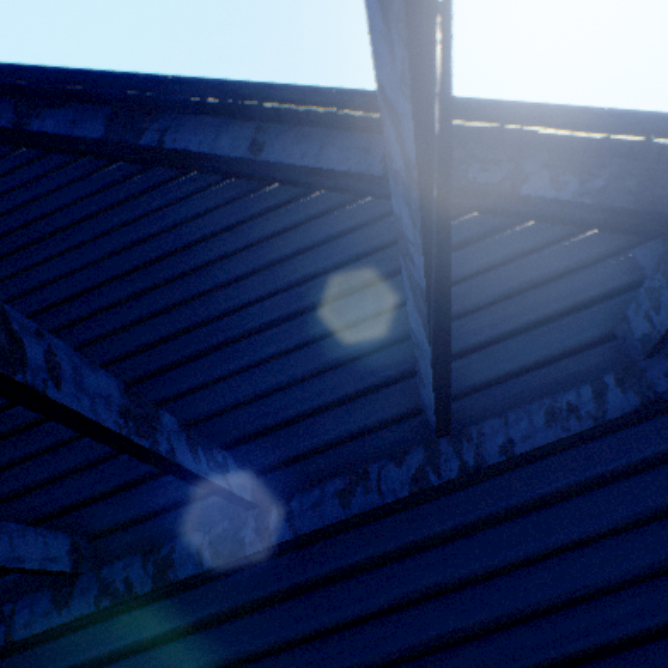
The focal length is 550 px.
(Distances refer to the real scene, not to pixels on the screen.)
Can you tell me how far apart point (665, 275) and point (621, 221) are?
355 millimetres

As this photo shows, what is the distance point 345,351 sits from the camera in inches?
95.1

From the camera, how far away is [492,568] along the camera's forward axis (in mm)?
1912

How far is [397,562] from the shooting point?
1976mm

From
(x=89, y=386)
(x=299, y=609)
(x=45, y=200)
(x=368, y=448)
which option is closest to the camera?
(x=89, y=386)

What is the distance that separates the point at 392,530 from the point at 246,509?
1.89ft

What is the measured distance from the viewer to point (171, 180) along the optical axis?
3095mm

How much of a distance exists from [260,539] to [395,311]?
1.13 meters

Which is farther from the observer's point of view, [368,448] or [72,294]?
[72,294]

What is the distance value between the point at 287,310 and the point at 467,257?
83 cm

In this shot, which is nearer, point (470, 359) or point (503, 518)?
point (503, 518)

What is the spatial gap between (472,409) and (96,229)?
7.32 ft

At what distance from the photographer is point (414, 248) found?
109cm

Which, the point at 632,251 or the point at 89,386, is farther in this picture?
the point at 632,251

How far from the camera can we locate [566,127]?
2092 mm

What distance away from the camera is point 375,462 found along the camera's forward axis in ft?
7.11

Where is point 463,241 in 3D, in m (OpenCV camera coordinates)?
(0.57, -0.40, 2.55)

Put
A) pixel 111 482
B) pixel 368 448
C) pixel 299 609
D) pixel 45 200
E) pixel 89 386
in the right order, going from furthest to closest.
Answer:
pixel 45 200 > pixel 111 482 > pixel 368 448 > pixel 299 609 > pixel 89 386

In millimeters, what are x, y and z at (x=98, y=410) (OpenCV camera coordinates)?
(-517, 170, 1158)

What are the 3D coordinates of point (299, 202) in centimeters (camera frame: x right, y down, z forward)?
(-18, -65, 284)

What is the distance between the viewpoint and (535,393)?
7.13 feet

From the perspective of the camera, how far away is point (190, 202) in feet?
9.82

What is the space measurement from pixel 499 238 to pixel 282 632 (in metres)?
1.88
